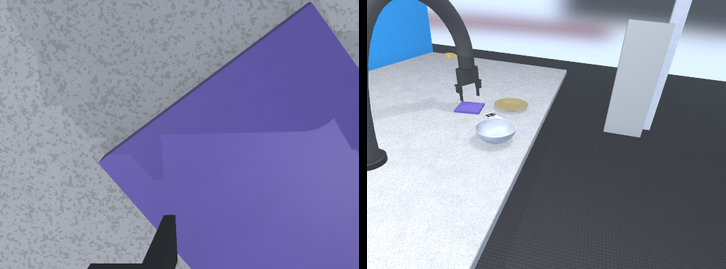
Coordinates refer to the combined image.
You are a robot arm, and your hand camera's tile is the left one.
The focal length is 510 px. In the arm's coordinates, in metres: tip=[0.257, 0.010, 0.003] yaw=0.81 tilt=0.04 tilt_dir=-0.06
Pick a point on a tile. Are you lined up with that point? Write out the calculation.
Tile: at (282, 162)
Where the gripper would land: (290, 190)
Gap right in the picture ≈ -0.003 m
Gap up in the picture ≈ 0.012 m
Picture right, in the arm's axes = (cos(yaw), sin(yaw)) = (cos(0.81), sin(0.81)) = (0.689, 0.724)
Picture up, in the arm's axes = (-sin(yaw), cos(yaw)) = (-0.724, 0.689)
Move = gap right × picture right + gap up × picture up = -0.003 × (0.689, 0.724) + 0.012 × (-0.724, 0.689) = (-0.011, 0.006) m
Goal = tip + move = (0.257, 0.010) + (-0.011, 0.006) = (0.246, 0.016) m
Distance to move = √((-0.011)² + 0.006²) = 0.013 m
Lined up (within 0.02 m)? 0.013 < 0.02, so yes
